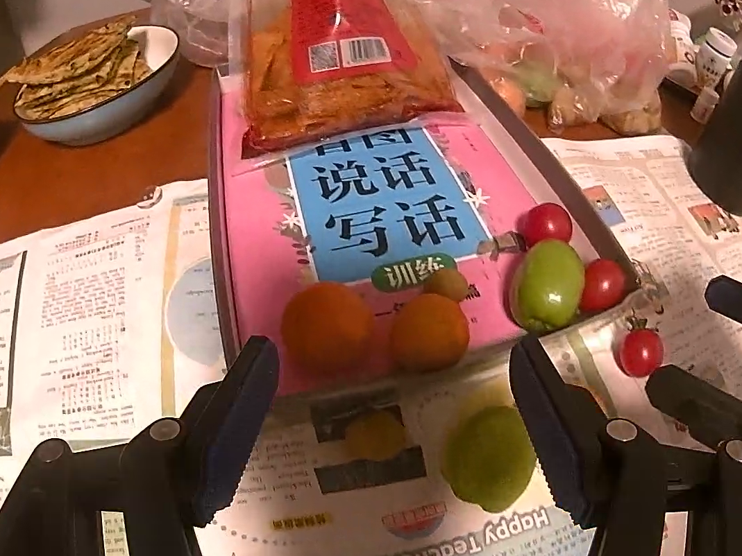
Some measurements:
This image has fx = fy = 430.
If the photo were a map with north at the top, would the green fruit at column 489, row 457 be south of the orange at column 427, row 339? Yes
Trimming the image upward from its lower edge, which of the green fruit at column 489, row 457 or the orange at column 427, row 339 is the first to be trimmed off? The green fruit
